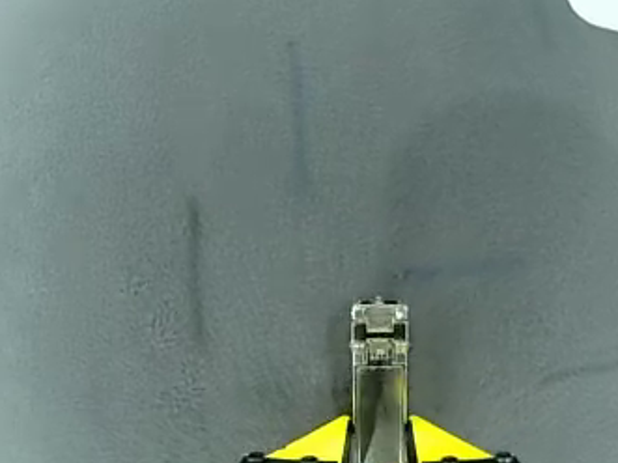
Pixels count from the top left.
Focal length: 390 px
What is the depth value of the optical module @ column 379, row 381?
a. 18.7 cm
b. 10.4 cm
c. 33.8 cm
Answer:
b.
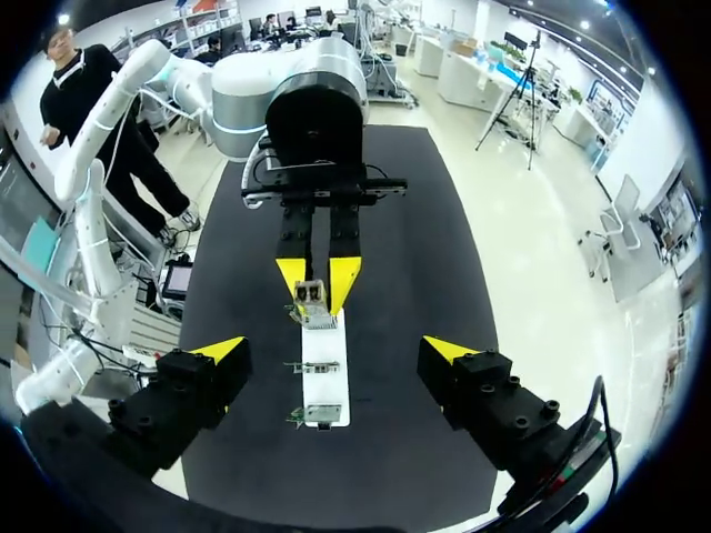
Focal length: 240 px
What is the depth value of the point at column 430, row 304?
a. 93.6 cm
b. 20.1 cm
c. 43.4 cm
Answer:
c.
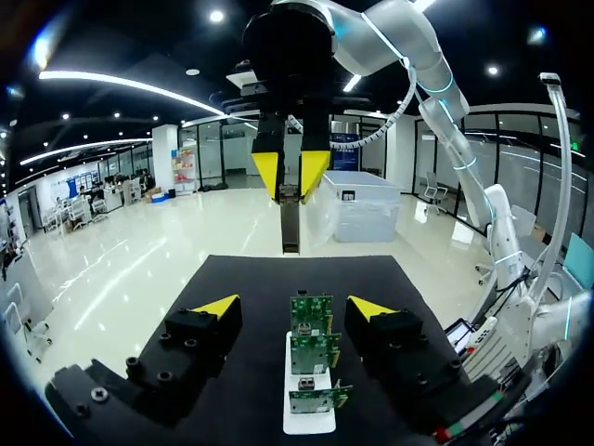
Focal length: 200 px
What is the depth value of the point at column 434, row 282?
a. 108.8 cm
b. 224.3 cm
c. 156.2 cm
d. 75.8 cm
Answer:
c.
